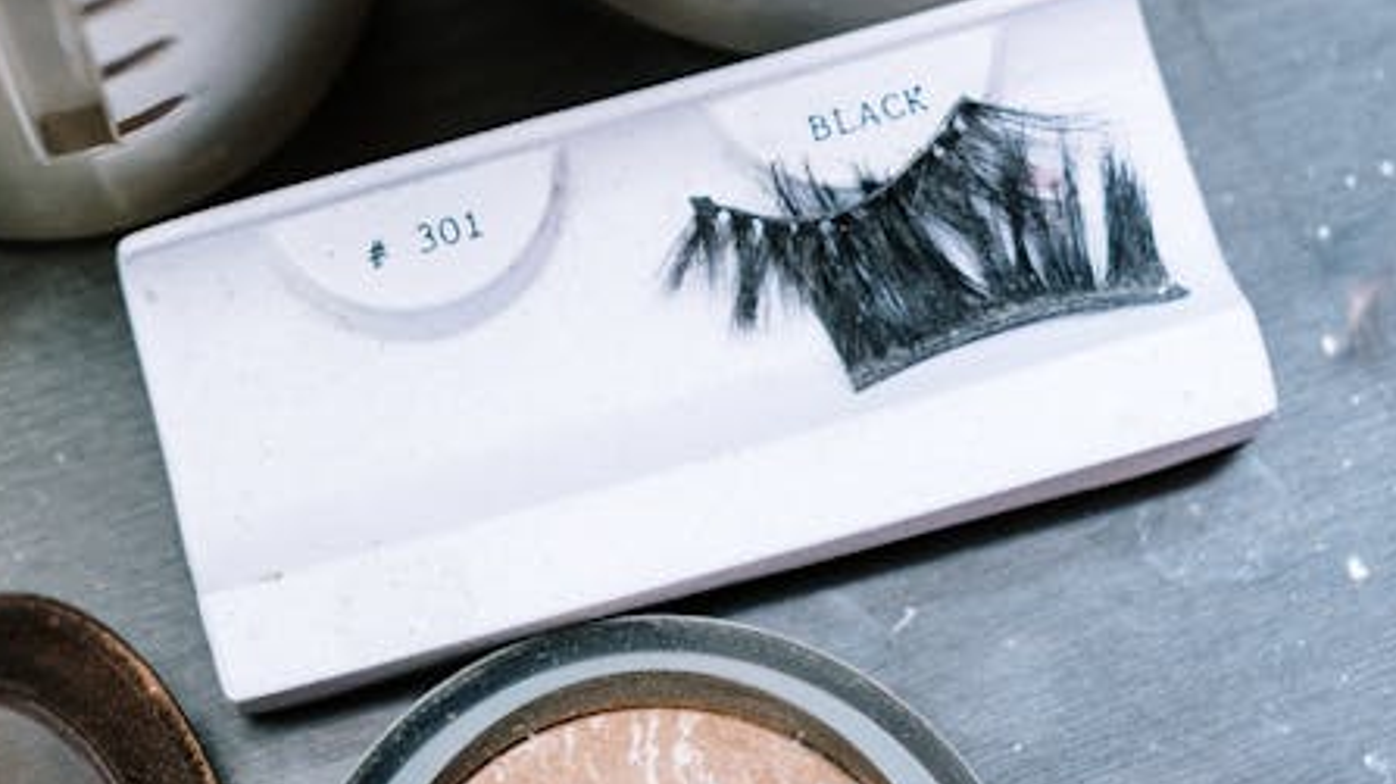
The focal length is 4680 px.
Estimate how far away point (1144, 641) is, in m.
0.486
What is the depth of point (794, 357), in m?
0.483
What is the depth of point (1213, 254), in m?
0.488
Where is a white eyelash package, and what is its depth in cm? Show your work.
Position in the image: (691, 335)
Edge pixels: (173, 473), (1197, 198)
Apparent size = √((1197 − 173)² + (473 − 198)²) = 1060 px
Actual size ≈ 10.9 cm
Depth = focal length × actual size ÷ apparent size = 4680 × 10.9 ÷ 1060 = 48.1 cm
